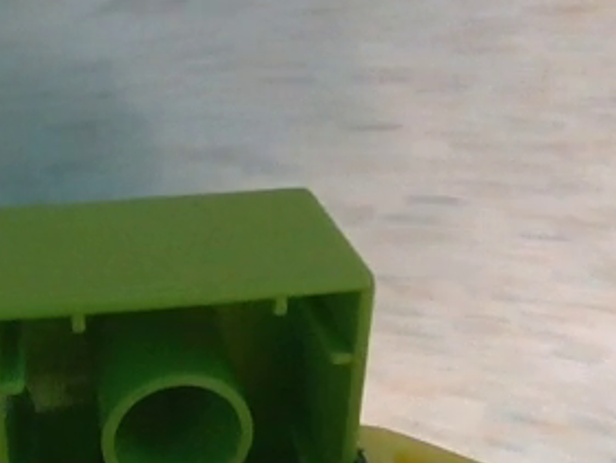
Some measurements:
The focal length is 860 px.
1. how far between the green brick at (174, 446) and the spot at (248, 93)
Approx. 5.8 cm.
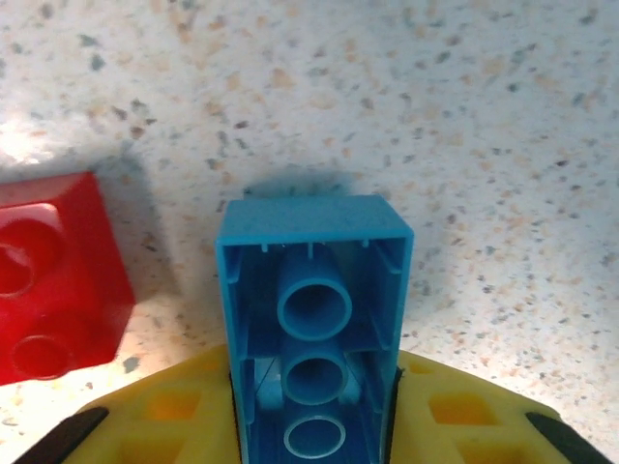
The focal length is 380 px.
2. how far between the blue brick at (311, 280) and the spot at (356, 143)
Approx. 3.4 cm.
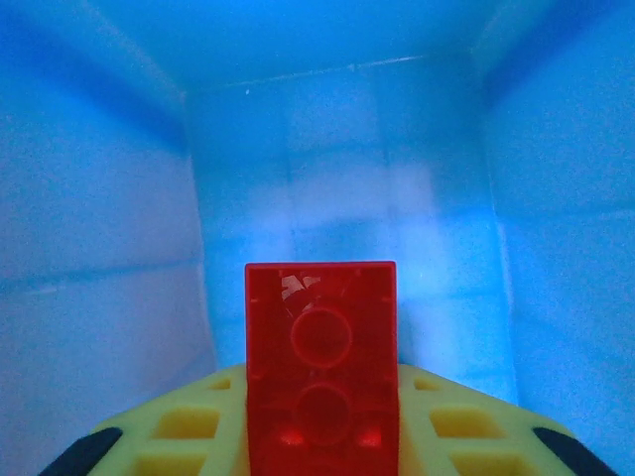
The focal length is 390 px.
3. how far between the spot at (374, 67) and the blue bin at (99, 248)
Approx. 12.3 cm.
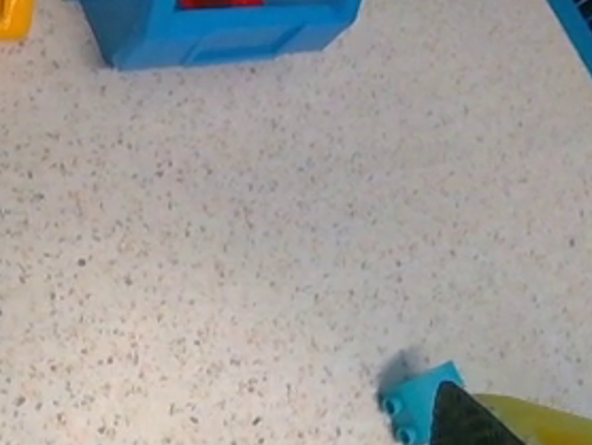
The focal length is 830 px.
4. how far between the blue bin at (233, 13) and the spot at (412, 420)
Approx. 22.7 cm.
